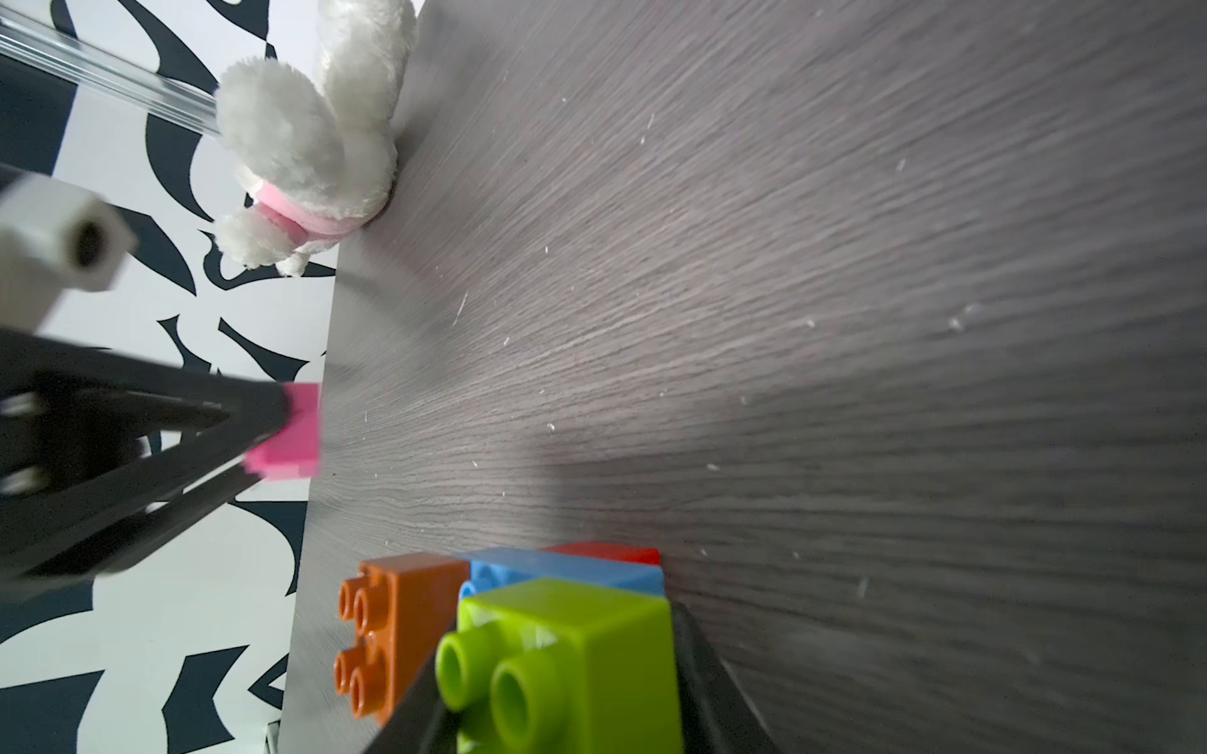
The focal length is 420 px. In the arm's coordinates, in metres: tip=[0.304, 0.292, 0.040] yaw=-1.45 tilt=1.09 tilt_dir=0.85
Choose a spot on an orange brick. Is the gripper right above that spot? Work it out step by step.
Orange brick: at (398, 627)
Going straight down, the gripper lands at: (663, 606)
Error right in the picture ~ -0.023 m
Error up in the picture ~ -0.001 m
Picture right, in the arm's axes = (cos(yaw), sin(yaw)) = (cos(-1.45), sin(-1.45)) = (0.121, -0.993)
Picture up, in the arm's axes = (-sin(yaw), cos(yaw)) = (0.993, 0.121)
Move = error right * picture right + error up * picture up = -0.023 * (0.121, -0.993) + (-0.001) * (0.993, 0.121) = (-0.004, 0.023) m
Goal = tip + move = (0.304, 0.292) + (-0.004, 0.023) = (0.300, 0.315) m
Distance to move = sqrt((-0.004)**2 + 0.023**2) = 0.023 m
Lined up (within 0.02 m)? 0.023 >= 0.02, so no
